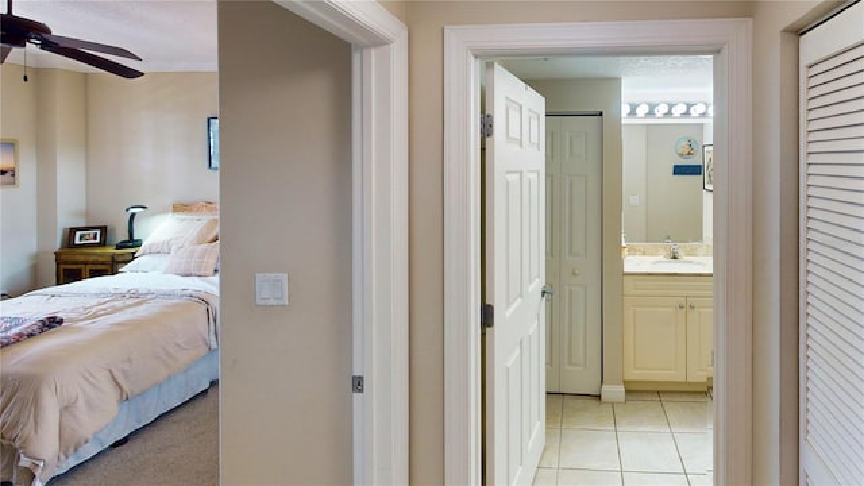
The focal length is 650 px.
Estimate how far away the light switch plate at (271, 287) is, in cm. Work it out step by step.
Edge pixels: (255, 289), (288, 289)
True size: about 9.8 cm
Size in pixels = 288 - 255 = 33 px
Distance = focal length * true size / size in pixels = 650 * 9.8 / 33 = 193.0 cm
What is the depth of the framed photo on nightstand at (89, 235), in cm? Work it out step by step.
Edge pixels: (67, 237), (106, 235)
True size: about 36.1 cm
Size in pixels = sqrt((106 - 67)^2 + (237 - 235)^2) = 39 px
Distance = focal length * true size / size in pixels = 650 * 36.1 / 39 = 601.7 cm
